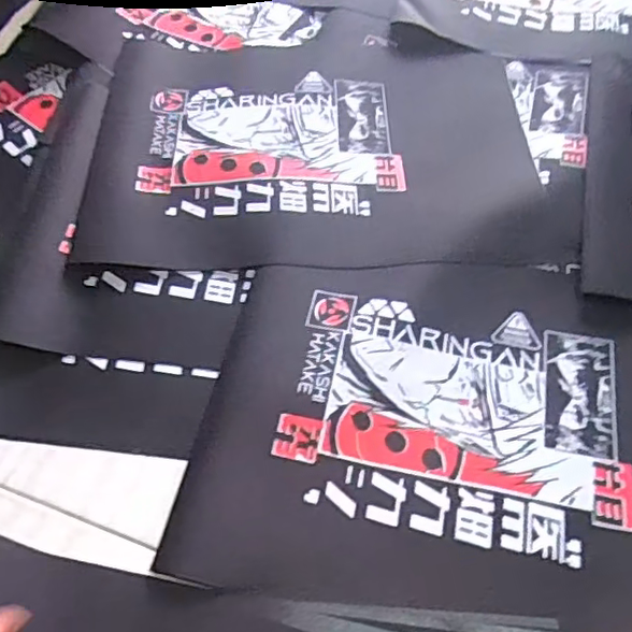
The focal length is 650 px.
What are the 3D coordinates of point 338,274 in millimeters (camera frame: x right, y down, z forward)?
(22, -42, 657)

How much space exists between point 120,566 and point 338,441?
7.87 inches

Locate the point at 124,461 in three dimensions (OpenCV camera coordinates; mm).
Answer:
(-169, 128, 568)

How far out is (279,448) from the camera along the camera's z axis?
1.810 ft

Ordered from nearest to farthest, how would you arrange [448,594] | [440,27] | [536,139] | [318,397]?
1. [448,594]
2. [318,397]
3. [536,139]
4. [440,27]

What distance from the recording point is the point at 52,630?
480mm

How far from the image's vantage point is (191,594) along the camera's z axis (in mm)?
497

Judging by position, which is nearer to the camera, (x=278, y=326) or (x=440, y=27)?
(x=278, y=326)

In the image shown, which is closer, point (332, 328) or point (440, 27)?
point (332, 328)

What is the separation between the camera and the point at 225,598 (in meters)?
0.496

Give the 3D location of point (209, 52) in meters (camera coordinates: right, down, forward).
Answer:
(-0.144, -0.355, 0.869)

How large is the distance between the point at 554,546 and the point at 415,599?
11.8 cm

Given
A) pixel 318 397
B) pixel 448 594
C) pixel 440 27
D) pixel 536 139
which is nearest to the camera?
pixel 448 594

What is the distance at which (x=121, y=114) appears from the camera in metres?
0.781

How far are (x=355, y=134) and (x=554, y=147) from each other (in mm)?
232

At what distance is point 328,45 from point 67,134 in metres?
0.357

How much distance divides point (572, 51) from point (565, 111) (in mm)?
123

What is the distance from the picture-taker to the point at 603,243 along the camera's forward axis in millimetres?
669

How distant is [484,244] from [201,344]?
0.309 metres

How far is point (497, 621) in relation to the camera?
483 millimetres

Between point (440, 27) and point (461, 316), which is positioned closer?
point (461, 316)

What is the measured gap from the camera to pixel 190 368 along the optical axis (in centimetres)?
60.8

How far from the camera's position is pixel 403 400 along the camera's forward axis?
1.902 ft
